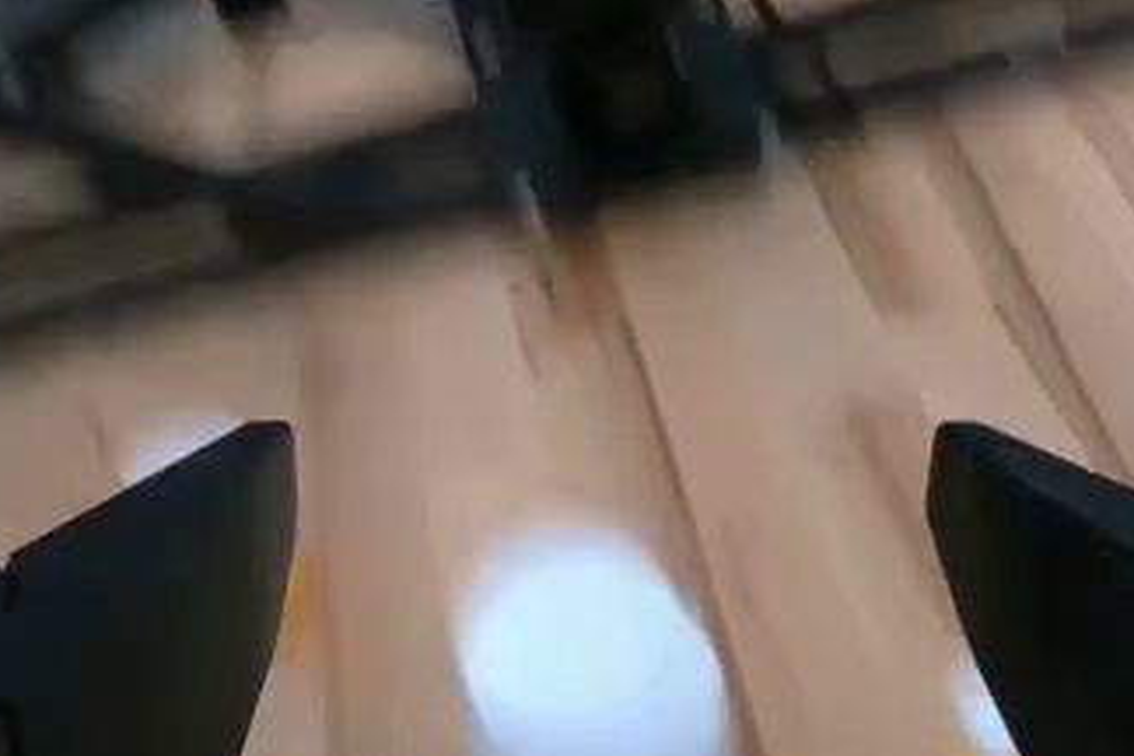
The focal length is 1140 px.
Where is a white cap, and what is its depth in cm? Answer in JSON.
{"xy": [586, 652], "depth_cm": 37.9}
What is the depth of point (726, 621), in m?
0.377
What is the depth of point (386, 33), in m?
0.608
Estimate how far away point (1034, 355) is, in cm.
41.7
